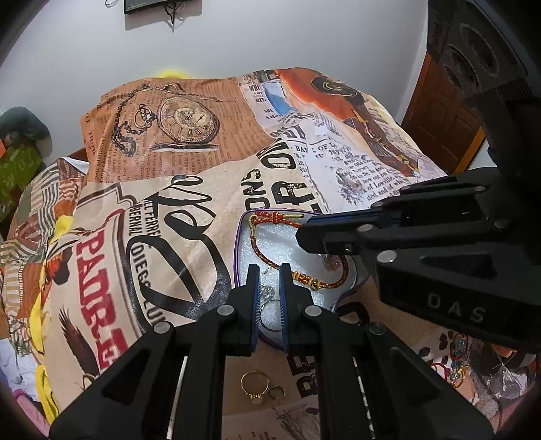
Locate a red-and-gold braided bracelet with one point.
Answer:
[257,247]

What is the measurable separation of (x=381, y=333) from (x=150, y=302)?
0.148 m

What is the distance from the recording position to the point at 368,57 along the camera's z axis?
1113 millimetres

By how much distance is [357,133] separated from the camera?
34.6cm

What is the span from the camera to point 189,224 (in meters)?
0.182

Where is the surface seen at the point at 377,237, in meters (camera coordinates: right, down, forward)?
(0.044, 0.008, 0.077)

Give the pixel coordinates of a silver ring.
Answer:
(269,313)

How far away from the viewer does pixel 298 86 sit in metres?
0.509

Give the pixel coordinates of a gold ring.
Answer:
(255, 384)

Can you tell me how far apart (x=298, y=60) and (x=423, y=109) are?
51.30 inches

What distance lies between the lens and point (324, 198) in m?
0.205

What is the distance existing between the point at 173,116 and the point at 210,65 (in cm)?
89.9

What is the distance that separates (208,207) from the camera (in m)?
0.201

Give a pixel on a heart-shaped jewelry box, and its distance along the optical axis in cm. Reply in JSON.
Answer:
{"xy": [241, 244], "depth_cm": 14.9}

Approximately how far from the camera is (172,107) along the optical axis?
0.336 meters

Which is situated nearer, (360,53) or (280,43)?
(280,43)

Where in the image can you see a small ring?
(276, 393)

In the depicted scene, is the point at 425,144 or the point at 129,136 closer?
the point at 129,136

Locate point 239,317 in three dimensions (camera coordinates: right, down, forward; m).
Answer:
(-0.013, 0.042, 0.080)

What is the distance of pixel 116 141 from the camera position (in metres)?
0.268

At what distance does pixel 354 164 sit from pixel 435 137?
190.8 cm

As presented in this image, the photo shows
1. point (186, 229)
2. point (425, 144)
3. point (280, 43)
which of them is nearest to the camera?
point (186, 229)
